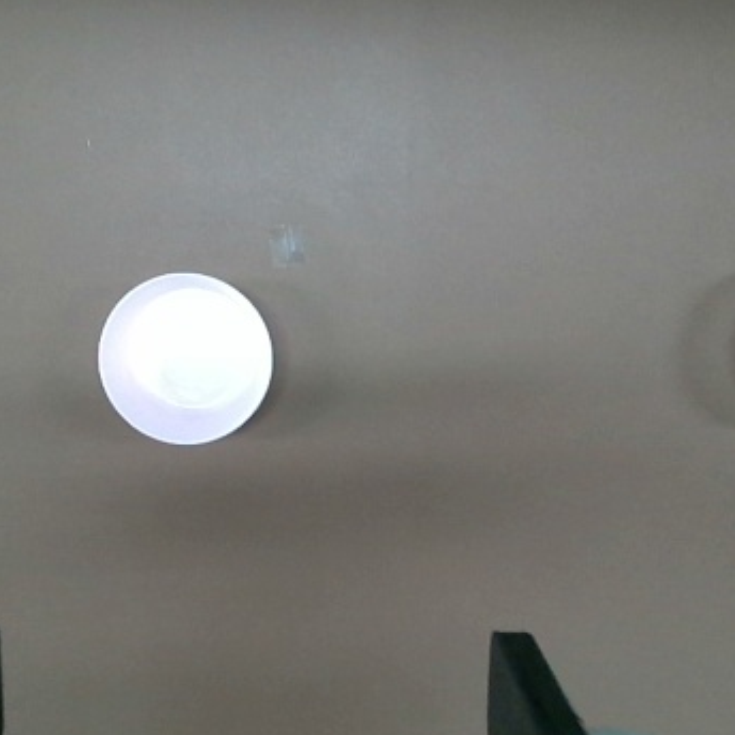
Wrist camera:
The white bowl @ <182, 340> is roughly 0.122 m across.
